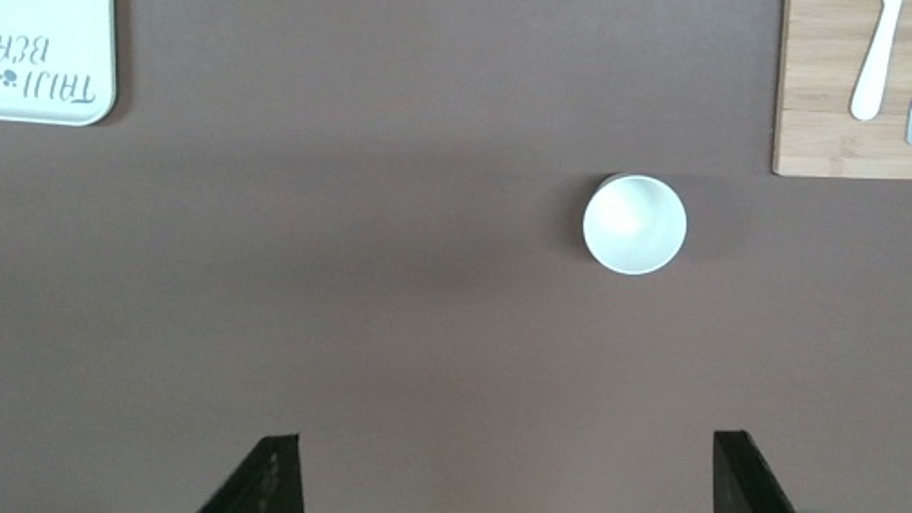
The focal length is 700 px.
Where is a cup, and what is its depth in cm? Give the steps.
Location: (634, 217)
Opposite edges: (584, 223), (685, 223)
Span in the image = 685 − 584 = 101 px
Physical span ≈ 7.7 cm
Distance = focal length × physical span / span in the image = 700 × 7.7 / 101 = 53.4 cm
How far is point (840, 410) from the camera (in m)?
0.635
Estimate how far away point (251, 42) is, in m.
0.589
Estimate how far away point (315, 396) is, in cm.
64.2
